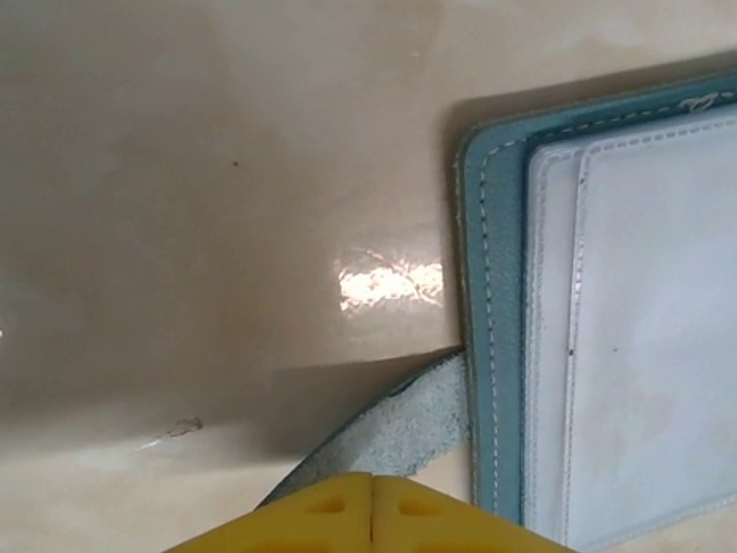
real distance the spot at column 231, row 208 to the spot at column 563, row 340 (mm) ... 61
camera-nearest of the spot at column 183, row 517 and the spot at column 231, row 208 ... spot at column 231, row 208
the spot at column 620, row 309 camera range (mm) ... 110
